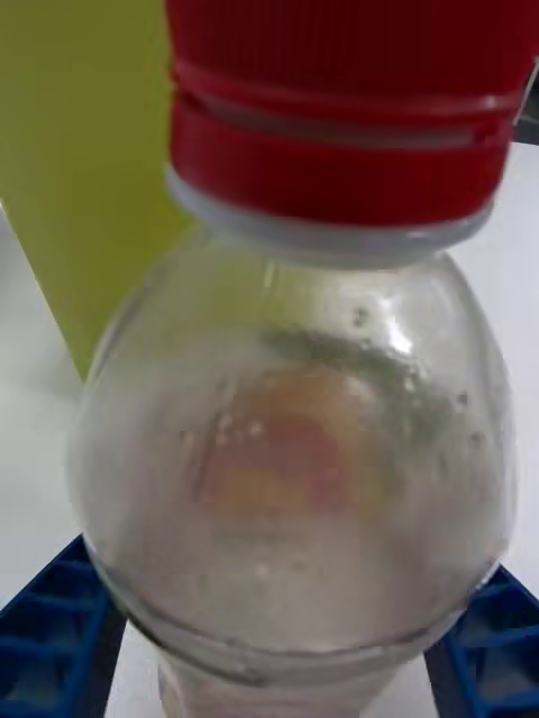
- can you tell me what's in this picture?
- a clear bottle with a red cap is seen up close between two blue gripper fingers, with a flat yellow-green object and a white surface behind it.
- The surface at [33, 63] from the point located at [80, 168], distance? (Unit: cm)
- 3.2 cm.
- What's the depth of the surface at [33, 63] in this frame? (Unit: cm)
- 13.0 cm.
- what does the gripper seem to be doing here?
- grasping a bottle
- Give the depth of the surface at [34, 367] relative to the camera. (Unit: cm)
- 28.2 cm.
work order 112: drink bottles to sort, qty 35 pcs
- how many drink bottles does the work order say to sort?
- it says to sort 35 pcs.
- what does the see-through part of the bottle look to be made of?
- it looks like clear plastic.
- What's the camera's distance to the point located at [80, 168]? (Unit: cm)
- 15.3 cm.
